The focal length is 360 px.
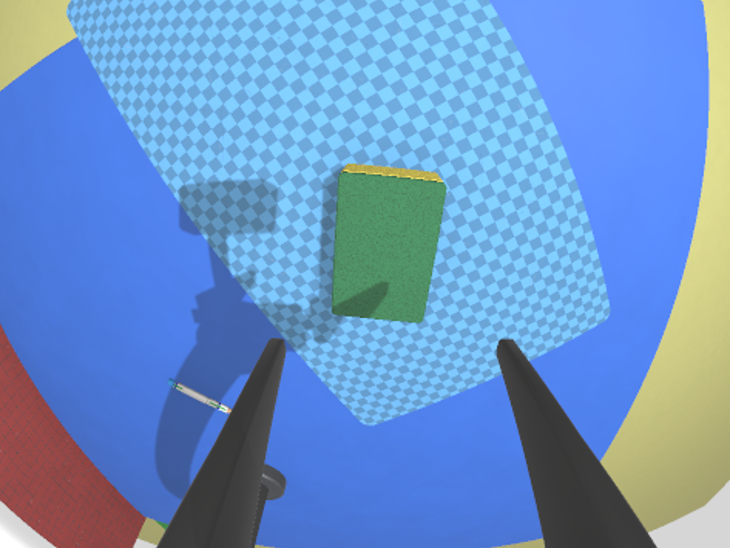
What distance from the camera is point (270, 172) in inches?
10.11

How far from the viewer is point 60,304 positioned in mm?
337

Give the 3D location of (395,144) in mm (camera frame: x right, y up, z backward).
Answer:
(22, 93, -243)

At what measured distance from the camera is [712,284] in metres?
1.16

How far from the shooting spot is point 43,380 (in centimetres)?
42.2

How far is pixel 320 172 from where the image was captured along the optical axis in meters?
0.26

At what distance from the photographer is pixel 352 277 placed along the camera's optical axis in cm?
24.7

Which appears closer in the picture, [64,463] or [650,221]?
[650,221]

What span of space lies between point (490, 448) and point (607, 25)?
465mm

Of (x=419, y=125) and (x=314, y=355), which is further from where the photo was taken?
(x=314, y=355)

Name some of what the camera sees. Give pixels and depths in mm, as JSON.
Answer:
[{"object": "sponge", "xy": [385, 241], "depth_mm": 234}, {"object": "pencil", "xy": [199, 395], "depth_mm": 370}]

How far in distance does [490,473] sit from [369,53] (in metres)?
0.51

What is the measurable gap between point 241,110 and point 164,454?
525 mm

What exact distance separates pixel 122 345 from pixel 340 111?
361 millimetres

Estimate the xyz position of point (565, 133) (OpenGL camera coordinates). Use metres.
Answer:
(0.154, 0.108, -0.228)

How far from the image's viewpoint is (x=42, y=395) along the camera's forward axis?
447 millimetres

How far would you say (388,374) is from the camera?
0.34m
